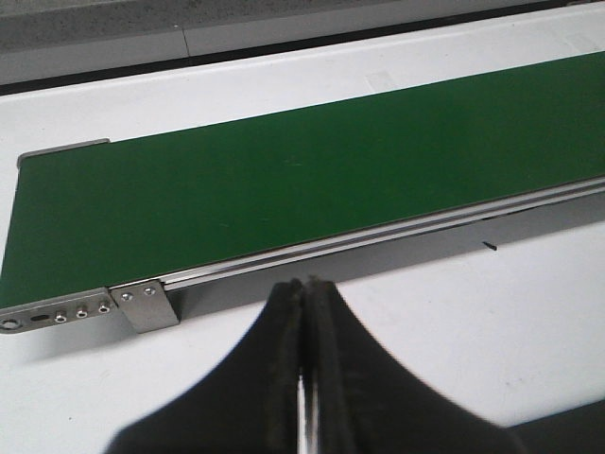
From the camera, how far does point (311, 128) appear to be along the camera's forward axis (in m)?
0.420

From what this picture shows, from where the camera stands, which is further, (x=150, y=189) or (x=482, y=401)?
(x=150, y=189)

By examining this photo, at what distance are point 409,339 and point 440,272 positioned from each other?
0.068m

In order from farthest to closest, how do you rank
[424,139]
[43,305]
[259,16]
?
[259,16] → [424,139] → [43,305]

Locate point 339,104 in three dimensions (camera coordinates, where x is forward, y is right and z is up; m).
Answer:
(0.439, 0.035, 0.096)

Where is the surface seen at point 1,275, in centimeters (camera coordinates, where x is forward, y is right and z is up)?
(32.9, -21.2, -4.9)

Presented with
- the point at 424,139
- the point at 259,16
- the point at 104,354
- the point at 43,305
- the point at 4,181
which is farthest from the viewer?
the point at 259,16

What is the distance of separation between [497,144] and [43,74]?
52.4cm

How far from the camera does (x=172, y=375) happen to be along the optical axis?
0.352 m

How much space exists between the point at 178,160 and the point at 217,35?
0.250 meters

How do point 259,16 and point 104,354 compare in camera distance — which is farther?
point 259,16

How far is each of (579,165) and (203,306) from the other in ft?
1.080

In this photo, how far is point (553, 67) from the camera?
46.0 cm

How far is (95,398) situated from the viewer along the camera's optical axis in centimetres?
34.3

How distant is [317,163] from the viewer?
392 millimetres

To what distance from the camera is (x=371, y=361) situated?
3.13 inches

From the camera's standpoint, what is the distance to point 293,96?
22.03 inches

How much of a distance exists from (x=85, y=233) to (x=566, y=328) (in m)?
0.379

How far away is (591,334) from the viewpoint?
1.196ft

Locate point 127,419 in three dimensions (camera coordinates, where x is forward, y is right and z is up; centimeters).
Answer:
(33.5, -12.6, -15.3)

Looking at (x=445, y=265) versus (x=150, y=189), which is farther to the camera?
(x=445, y=265)

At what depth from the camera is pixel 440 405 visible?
66 mm

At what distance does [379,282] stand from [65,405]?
258mm
